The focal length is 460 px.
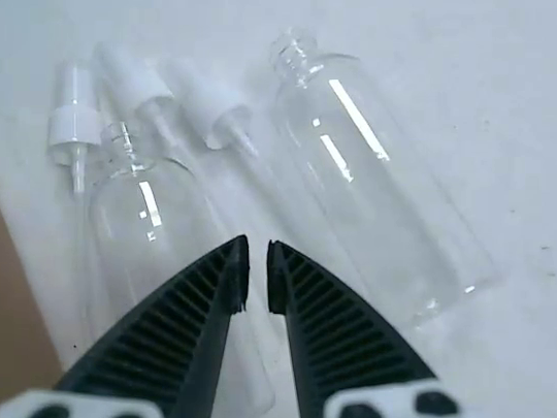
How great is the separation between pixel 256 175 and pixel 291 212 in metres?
0.022

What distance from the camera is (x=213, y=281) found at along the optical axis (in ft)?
0.400

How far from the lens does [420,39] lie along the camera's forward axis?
20.1 cm

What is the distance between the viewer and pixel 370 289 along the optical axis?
0.582 ft

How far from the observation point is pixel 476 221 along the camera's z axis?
178mm

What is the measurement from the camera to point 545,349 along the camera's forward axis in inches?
6.41

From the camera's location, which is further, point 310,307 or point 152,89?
point 152,89

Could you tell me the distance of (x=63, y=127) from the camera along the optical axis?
0.193 meters

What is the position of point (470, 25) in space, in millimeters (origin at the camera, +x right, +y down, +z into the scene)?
(83, -79, 199)

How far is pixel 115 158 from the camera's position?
7.92 inches

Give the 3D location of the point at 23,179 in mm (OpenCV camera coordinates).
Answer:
(-114, -13, 211)

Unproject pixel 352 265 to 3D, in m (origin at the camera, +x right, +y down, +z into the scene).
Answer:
(0.029, 0.022, 0.181)

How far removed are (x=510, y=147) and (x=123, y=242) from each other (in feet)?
0.522

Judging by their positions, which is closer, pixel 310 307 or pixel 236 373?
pixel 310 307

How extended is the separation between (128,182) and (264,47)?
8.5 cm

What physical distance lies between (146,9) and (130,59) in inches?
1.16

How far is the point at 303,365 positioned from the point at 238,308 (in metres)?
0.039

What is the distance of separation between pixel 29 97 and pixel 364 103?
0.513 feet

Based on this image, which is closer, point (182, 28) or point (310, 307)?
point (310, 307)

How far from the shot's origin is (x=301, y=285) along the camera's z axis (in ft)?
0.386

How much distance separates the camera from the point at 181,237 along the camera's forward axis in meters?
0.187
